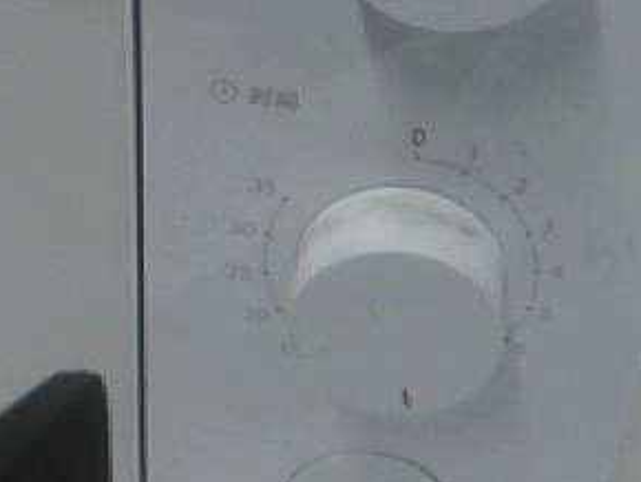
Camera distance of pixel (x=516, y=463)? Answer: I'd say 8.6 in.
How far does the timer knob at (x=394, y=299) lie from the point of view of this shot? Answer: Its depth is about 7.0 in.
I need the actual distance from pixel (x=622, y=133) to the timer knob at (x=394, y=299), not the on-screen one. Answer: I'd say 1.8 in.
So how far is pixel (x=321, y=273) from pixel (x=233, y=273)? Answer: I get 1.0 in.
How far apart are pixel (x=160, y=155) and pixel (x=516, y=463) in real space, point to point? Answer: Somewhere around 3.6 in.
